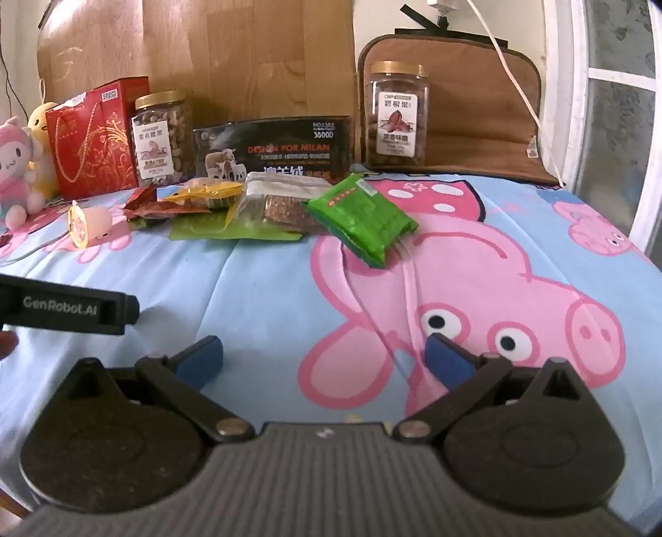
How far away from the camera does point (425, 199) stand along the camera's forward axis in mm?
312

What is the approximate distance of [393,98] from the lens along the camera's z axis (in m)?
0.390

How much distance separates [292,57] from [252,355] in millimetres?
514

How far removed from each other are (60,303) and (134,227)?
7.74 inches

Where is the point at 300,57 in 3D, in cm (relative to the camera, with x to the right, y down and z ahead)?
(-4.1, -36.7, 45.1)

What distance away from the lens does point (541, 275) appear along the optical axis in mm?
187

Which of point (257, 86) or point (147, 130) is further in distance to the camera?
point (257, 86)

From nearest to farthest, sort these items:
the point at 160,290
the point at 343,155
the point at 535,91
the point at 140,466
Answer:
the point at 140,466 → the point at 160,290 → the point at 343,155 → the point at 535,91

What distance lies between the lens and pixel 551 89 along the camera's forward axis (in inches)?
16.40

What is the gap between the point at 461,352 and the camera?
0.329 ft

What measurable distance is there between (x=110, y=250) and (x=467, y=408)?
29.8cm

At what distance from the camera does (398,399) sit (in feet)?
0.402

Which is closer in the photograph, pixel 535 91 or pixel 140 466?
pixel 140 466

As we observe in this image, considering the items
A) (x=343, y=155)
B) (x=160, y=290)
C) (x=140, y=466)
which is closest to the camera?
(x=140, y=466)

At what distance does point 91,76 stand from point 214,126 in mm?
448

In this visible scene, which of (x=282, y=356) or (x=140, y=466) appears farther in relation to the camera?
(x=282, y=356)

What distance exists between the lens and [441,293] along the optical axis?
0.179 metres

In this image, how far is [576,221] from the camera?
10.68 inches

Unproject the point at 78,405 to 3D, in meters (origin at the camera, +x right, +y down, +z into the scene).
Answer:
(-0.058, 0.033, 0.049)

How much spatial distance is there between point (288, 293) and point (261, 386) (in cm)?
6.6

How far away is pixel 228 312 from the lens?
0.561 feet

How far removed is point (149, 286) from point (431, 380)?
187 mm

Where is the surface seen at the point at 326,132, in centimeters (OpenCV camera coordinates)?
(0.3, -15.1, 32.6)
